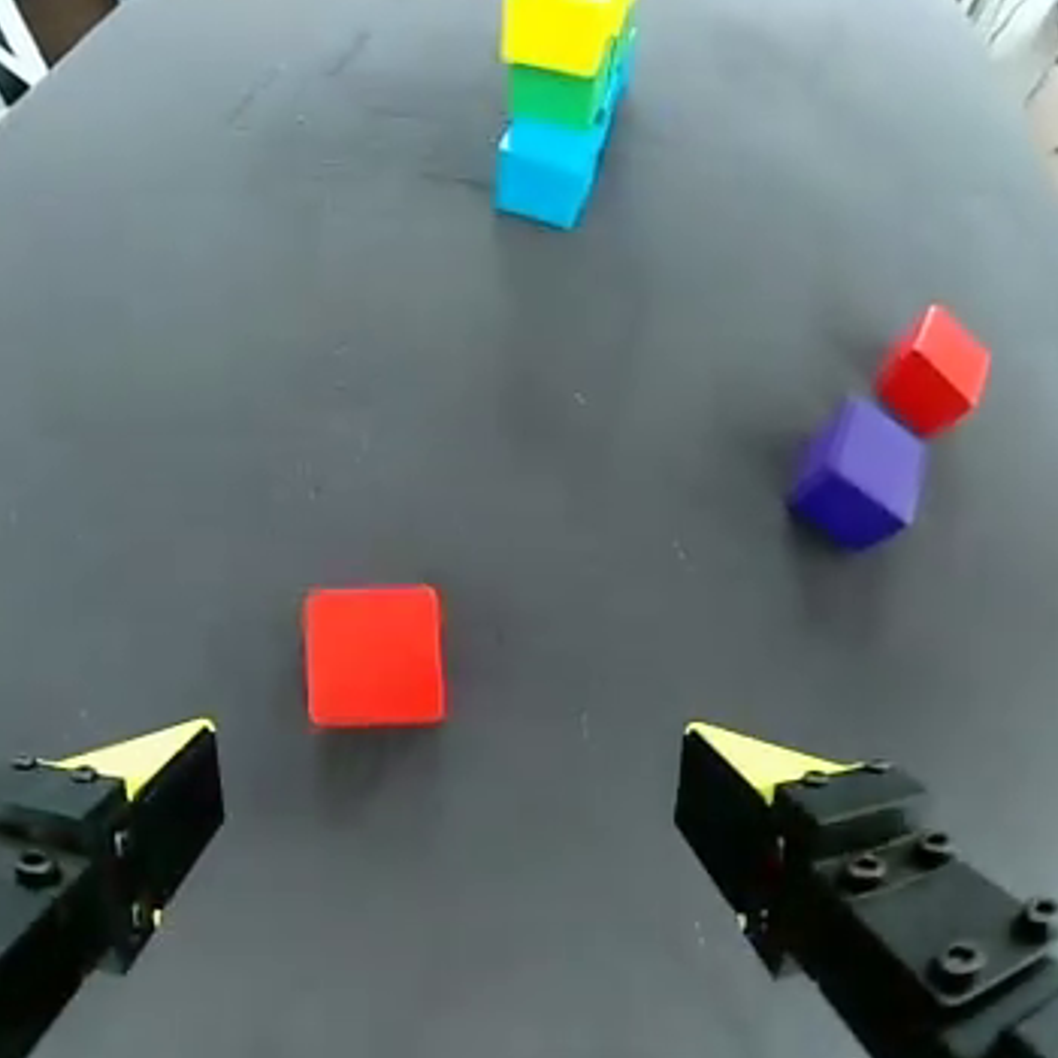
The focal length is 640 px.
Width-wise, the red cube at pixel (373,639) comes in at 0.03 metres.
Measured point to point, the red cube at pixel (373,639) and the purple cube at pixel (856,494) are 0.14 metres apart.
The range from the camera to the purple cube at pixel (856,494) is 0.15 metres.
